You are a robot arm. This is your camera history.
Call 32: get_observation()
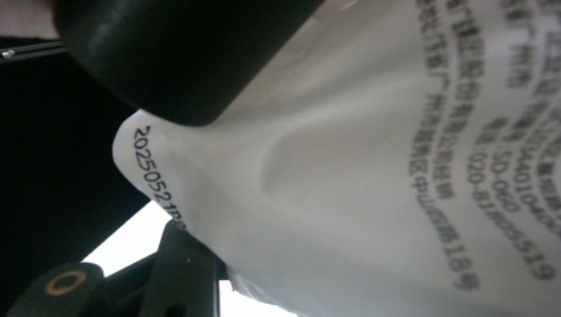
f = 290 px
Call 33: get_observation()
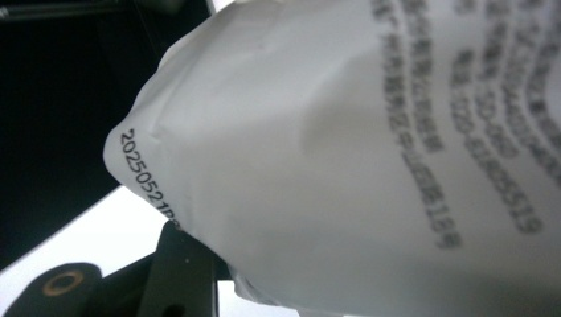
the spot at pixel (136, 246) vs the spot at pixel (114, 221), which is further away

spot at pixel (114, 221)

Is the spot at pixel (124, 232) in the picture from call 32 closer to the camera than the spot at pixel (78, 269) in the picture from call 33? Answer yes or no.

no

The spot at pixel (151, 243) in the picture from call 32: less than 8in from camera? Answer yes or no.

no

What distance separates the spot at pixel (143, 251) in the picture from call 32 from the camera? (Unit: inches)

14.1

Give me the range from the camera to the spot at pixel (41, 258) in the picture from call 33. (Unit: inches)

12.2

